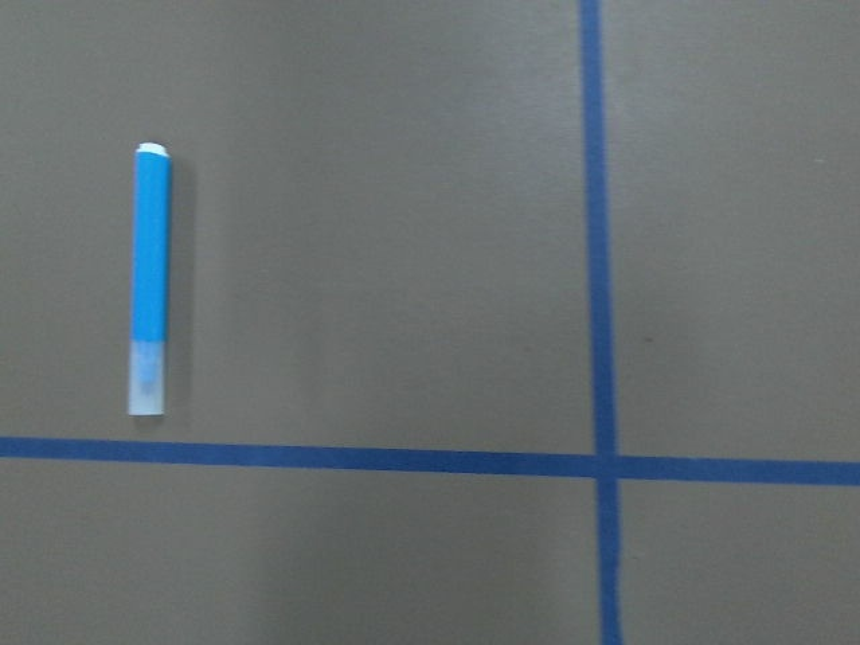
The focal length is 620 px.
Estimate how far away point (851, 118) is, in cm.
28.4
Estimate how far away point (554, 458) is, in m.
0.281
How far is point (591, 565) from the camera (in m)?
0.275
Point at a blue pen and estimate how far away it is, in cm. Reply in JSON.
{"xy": [151, 157], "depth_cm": 30.8}
